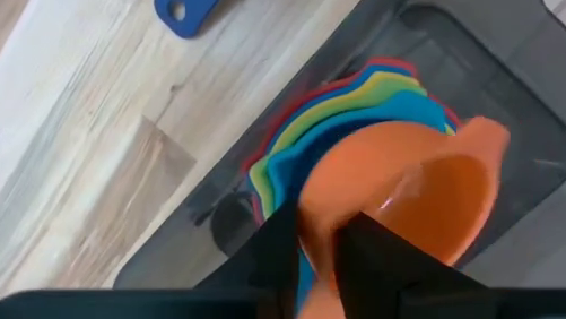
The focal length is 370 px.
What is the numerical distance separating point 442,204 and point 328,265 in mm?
53

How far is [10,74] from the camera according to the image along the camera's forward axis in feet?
0.702

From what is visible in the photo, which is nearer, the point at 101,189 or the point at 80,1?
the point at 80,1

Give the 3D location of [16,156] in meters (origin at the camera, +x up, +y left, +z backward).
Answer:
(0.002, 0.166, -0.224)

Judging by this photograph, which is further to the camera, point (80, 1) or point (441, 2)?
point (80, 1)

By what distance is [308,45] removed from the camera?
0.189 metres

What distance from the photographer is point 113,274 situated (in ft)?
0.758

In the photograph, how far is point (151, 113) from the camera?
207 millimetres

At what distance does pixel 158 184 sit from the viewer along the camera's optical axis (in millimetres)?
215

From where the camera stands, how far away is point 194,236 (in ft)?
0.716

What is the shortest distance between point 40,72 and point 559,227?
30.0cm

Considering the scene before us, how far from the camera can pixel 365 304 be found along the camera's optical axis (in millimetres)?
75

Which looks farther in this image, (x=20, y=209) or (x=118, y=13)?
(x=20, y=209)

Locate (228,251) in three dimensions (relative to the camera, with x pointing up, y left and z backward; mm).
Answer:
(-54, 32, -217)

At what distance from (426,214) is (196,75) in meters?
0.138

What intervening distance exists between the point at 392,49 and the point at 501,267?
0.427 feet

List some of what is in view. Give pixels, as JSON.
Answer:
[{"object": "orange cup", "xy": [423, 188]}]

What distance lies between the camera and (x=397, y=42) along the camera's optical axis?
18.3 centimetres
